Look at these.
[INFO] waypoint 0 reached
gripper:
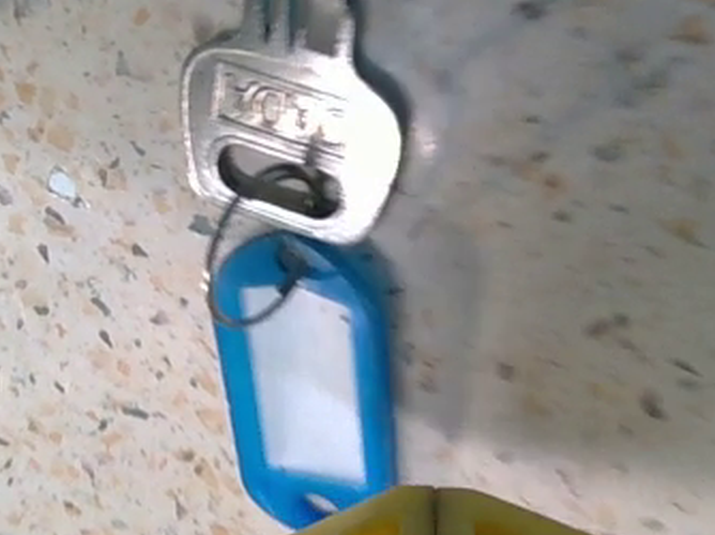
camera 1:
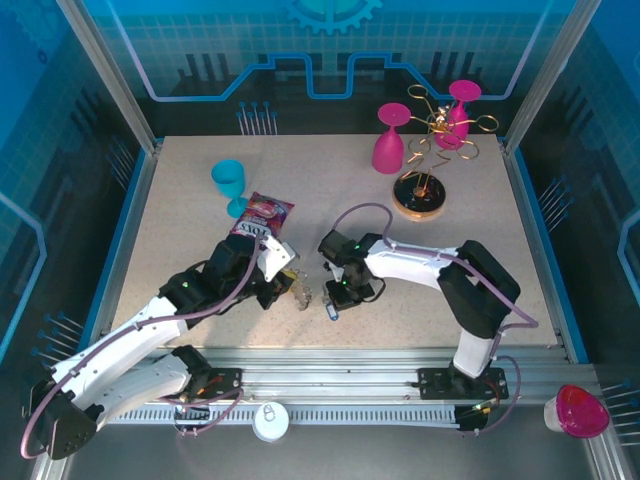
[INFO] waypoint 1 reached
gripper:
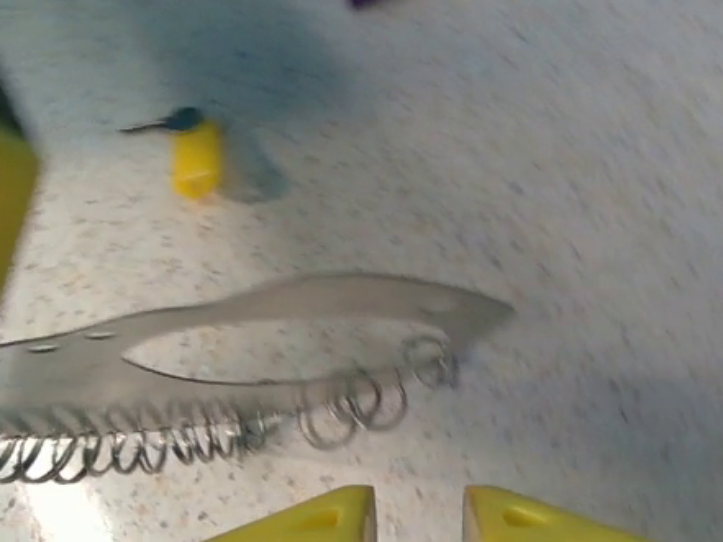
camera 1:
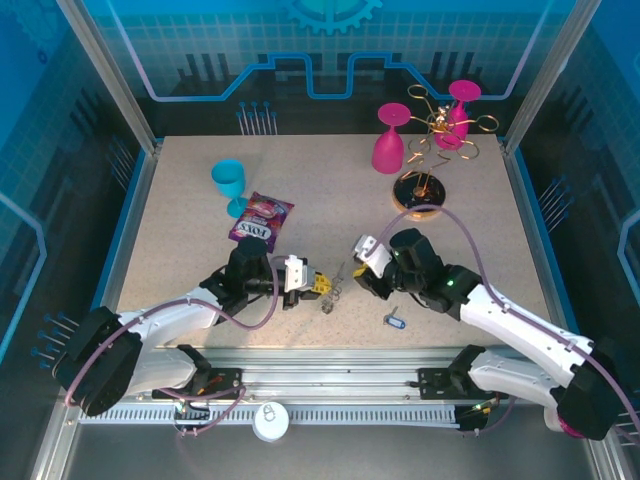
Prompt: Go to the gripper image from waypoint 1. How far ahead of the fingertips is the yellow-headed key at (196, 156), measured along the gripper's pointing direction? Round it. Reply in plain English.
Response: In the gripper's forward direction, the gap from the tips to the yellow-headed key at (196, 156) measures 22 cm.

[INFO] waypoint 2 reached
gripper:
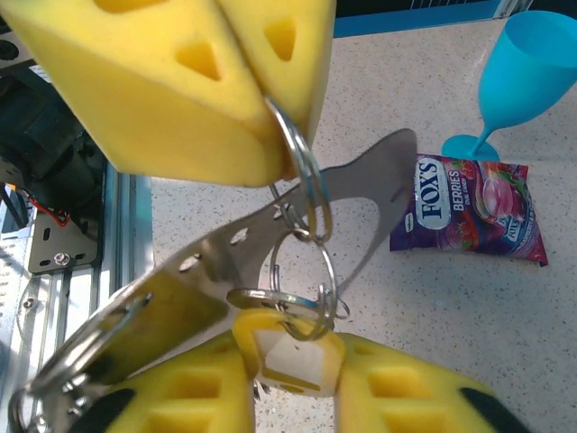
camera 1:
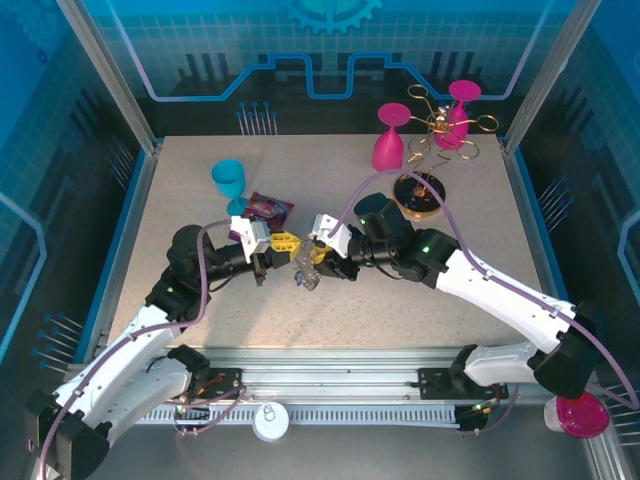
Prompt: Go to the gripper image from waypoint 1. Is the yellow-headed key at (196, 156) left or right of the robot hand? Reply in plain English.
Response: To bring the tool in line with the yellow-headed key at (196, 156), nudge it left.

